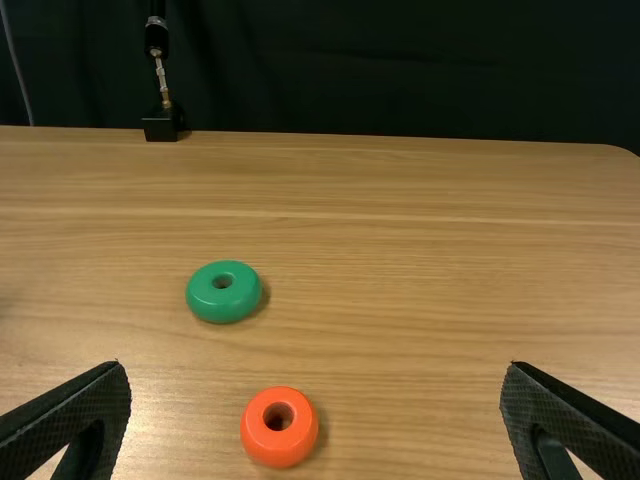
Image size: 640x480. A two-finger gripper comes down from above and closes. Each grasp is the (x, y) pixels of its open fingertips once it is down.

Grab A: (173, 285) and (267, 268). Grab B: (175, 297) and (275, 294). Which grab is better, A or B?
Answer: B

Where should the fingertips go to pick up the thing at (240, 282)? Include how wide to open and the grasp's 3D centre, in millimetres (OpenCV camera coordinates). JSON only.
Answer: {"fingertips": [[173, 307], [274, 288]], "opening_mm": 79, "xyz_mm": [-70, 44, 309]}

